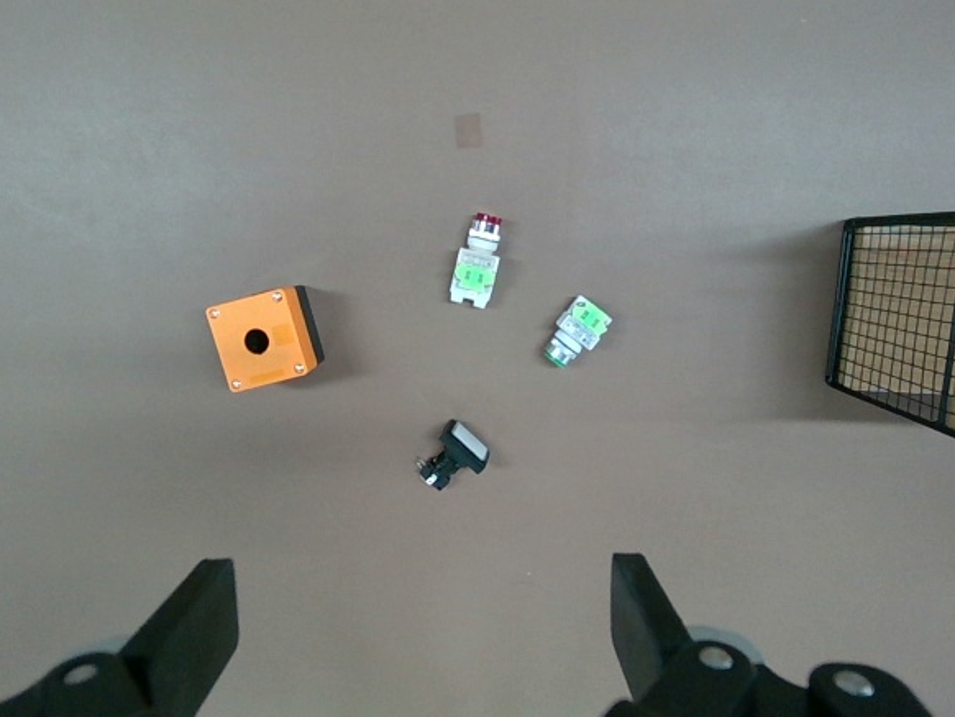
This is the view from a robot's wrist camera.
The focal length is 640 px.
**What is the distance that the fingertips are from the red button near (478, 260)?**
About 16.6 in.

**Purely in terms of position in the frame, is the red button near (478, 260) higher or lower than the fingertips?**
Higher.

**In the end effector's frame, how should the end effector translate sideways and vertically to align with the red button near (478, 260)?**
Right 0.7 in and up 3.5 in.

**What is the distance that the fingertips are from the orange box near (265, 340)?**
About 16.9 in.

